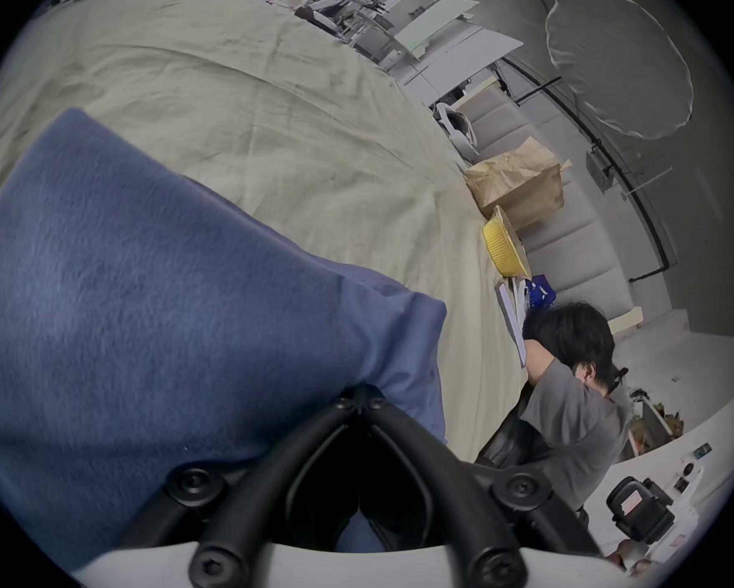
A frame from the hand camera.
The extra depth of the spot at pixel (489, 435) over the spot at pixel (197, 164) is 12.2 centimeters.
The spot at pixel (197, 164) and the spot at pixel (219, 177) sit about 1.4 centimeters from each other.
The spot at pixel (235, 273) appears at a camera distance of 8.5 centimeters.
Along the camera's viewing axis, the spot at pixel (435, 264) is 22.7 centimeters out.
Relative to the camera, the spot at pixel (219, 177) sits at a depth of 9.2 centimeters.
